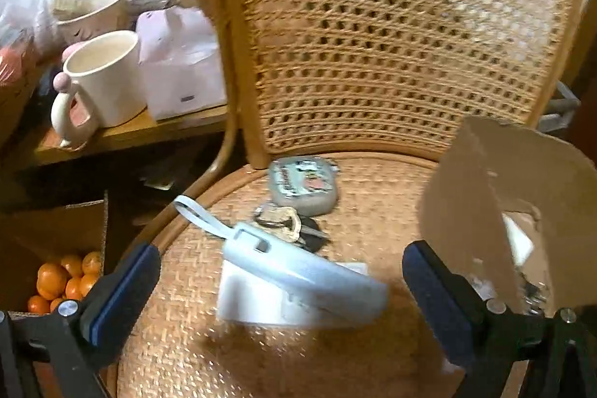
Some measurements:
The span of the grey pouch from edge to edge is 0.057 metres.
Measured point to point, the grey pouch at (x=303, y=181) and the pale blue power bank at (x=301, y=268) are 0.084 metres apart.
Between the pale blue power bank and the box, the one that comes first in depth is the pale blue power bank.
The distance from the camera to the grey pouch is 0.245 metres.
